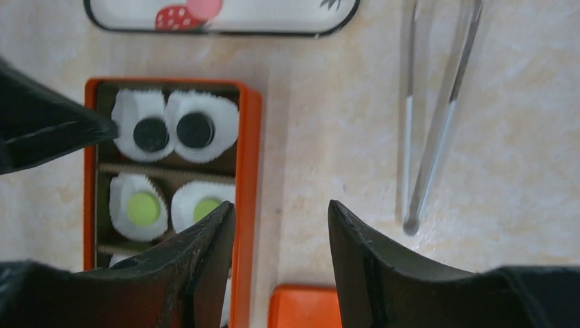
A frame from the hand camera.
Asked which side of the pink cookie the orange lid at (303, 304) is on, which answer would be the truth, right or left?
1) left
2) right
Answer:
2
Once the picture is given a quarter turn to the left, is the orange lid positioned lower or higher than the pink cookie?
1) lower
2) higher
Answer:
2
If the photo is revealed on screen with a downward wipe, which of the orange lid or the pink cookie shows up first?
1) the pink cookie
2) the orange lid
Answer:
1
